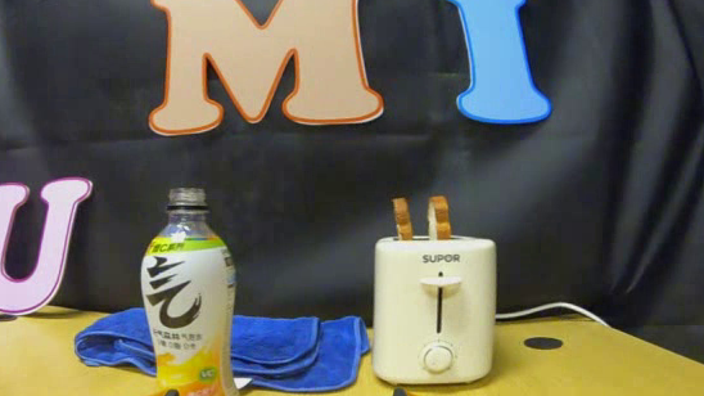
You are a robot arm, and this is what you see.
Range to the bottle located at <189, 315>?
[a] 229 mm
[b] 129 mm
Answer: a
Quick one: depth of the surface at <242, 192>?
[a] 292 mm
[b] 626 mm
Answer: b
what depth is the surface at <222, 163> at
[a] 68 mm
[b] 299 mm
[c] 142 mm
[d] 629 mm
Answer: d
